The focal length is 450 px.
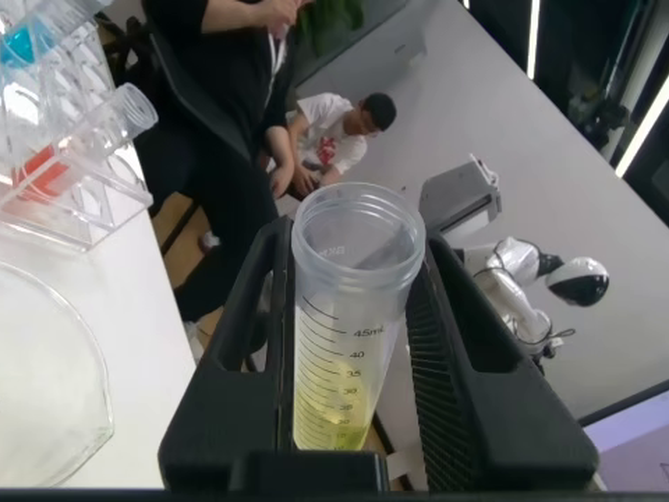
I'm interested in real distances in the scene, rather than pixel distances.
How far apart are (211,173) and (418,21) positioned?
8.392 feet

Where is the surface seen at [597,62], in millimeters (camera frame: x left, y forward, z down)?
(-2332, 4127, -1680)

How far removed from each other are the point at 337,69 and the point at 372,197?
3.37 m

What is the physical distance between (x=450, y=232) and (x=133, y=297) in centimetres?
176.4

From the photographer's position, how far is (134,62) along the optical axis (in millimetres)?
1206

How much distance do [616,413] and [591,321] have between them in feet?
2.14

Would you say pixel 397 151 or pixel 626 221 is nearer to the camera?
pixel 626 221

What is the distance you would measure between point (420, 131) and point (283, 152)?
79.64 inches

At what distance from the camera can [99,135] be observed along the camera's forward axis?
0.951 feet

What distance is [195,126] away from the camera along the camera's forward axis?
3.535 ft

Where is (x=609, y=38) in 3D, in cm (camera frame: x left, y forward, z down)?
(-227.1, 384.0, -175.7)

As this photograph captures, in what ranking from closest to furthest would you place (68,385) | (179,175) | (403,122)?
(68,385) → (179,175) → (403,122)

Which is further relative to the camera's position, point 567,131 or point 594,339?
point 567,131

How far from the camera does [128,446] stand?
281 millimetres

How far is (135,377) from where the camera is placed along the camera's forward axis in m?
0.32

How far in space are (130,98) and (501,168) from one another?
3.23 metres

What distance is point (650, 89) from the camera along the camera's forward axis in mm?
3969

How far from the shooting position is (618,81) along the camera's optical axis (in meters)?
4.11

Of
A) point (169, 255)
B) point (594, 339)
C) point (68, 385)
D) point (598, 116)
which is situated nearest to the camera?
point (68, 385)

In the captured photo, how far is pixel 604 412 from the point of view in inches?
93.54

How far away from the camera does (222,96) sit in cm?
127.6

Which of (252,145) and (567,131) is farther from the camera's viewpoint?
(567,131)

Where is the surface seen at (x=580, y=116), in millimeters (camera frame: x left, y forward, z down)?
(-2427, 4582, -1330)
